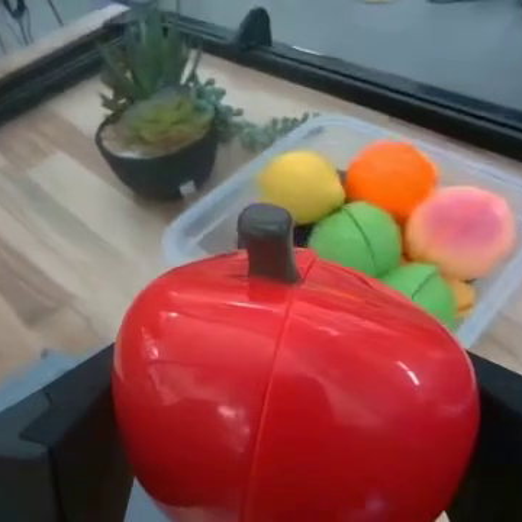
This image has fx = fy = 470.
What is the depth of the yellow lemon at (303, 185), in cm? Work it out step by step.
True size ≈ 4.9 cm
Opposite edges: (269, 162), (337, 208)
Size in pixels = √((337 - 269)² + (208 - 162)²) = 82 px
Depth = focal length · true size / size in pixels = 470 · 4.9 / 82 = 28.1 cm
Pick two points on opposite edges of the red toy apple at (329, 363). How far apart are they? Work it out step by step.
True size ≈ 5.1 cm
Opposite edges: (115, 363), (469, 363)
Size in pixels = 469 - 115 = 354 px
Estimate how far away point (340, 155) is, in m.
0.34
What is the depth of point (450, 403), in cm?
6.1
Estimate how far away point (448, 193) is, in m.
0.26
